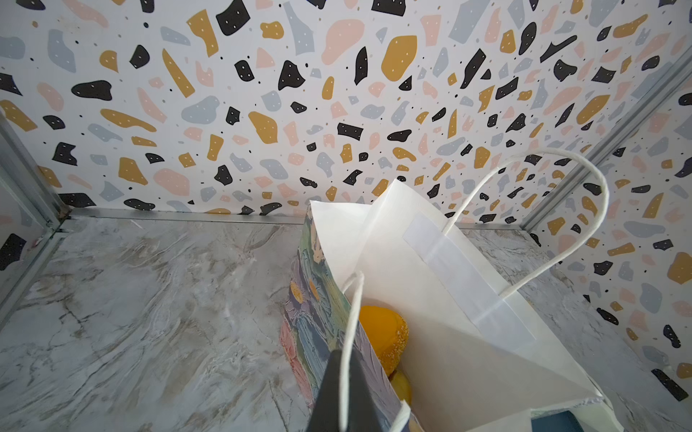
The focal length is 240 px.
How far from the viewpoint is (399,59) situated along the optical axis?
1.331 ft

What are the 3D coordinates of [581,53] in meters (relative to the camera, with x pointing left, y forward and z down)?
(-0.457, 0.462, -0.312)

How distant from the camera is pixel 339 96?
426mm

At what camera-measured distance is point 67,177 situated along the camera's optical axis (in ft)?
1.380

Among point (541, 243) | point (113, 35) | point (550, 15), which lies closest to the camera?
point (113, 35)

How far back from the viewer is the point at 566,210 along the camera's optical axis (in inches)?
28.15

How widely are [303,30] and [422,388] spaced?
47.2cm

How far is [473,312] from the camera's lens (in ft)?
0.692

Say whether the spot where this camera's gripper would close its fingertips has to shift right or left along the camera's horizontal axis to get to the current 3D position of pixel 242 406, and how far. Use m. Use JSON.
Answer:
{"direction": "left", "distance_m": 0.129}

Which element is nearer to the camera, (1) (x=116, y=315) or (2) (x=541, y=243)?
(1) (x=116, y=315)

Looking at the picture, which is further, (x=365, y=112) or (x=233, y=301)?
(x=365, y=112)

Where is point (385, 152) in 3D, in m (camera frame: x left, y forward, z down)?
(-0.095, 0.525, -0.153)

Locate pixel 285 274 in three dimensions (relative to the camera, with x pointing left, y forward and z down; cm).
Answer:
(10.7, 45.8, 8.3)

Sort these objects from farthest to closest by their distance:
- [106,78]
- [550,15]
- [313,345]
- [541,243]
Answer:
1. [541,243]
2. [550,15]
3. [106,78]
4. [313,345]

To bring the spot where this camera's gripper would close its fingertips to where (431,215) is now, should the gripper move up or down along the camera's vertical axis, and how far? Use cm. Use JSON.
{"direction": "up", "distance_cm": 6.1}

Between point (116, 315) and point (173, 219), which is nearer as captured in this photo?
point (116, 315)

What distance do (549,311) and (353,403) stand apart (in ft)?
2.285

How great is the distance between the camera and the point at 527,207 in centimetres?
75.7

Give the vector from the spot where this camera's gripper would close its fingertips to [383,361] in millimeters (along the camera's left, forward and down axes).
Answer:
(-46, 167, 84)

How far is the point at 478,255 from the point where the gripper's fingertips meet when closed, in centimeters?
16.3

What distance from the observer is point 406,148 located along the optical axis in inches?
20.83

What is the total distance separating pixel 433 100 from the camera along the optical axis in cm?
46.7

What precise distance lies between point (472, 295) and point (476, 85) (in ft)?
1.395

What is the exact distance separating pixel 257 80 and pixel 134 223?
339 mm

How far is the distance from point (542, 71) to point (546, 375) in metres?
0.547

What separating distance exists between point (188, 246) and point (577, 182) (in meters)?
0.992

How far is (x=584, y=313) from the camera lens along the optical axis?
582mm
